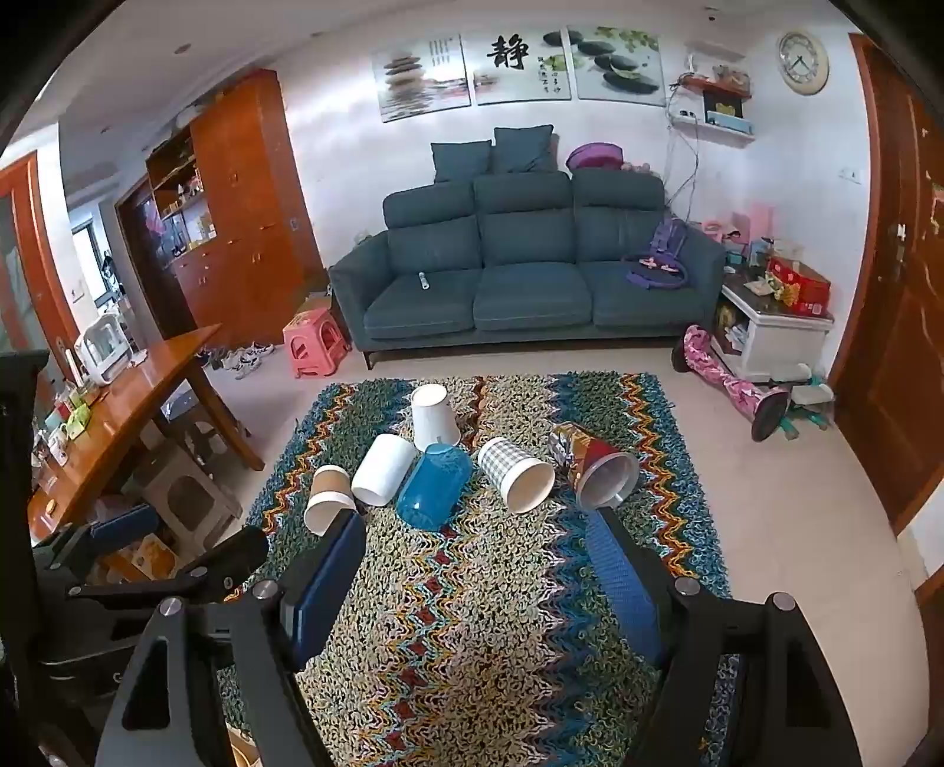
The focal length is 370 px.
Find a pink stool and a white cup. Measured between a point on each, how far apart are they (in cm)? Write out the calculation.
Pink stool: pixel (316, 344), depth ≈ 196.0 cm
White cup: pixel (375, 483), depth ≈ 44.7 cm
Offset across the image ≈ 95.8 cm
Depth offset = 196.0 - 44.7 = 151.3 cm
Distance = √(offset across the image² + depth offset²) = √(95.8² + 151.3²) = 179.1 cm
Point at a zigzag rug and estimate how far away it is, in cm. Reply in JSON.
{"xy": [477, 645], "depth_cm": 31.8}
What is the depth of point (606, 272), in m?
1.767
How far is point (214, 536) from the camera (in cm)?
119.2
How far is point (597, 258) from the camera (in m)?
1.913
